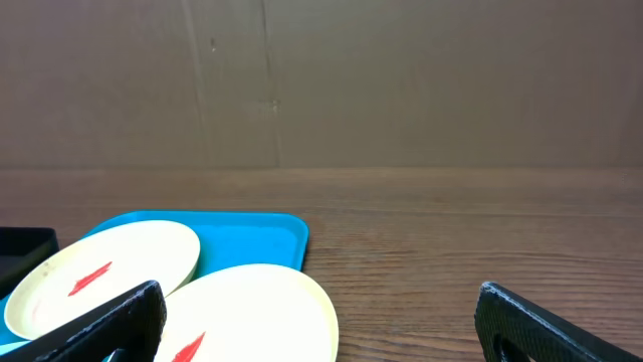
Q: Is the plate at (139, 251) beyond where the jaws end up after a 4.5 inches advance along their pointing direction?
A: Yes
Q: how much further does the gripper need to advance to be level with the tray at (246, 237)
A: 29.1 centimetres
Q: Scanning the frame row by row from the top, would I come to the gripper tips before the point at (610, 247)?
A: No
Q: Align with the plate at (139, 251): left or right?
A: Left
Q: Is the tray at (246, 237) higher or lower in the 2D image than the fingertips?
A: Higher
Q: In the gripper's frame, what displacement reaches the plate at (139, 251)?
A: Left by 22.9 centimetres, down by 18.3 centimetres, forward by 26.2 centimetres
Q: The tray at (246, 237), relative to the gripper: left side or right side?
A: Left
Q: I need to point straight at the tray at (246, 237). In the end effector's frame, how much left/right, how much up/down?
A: Left by 9.8 centimetres, down by 18.0 centimetres
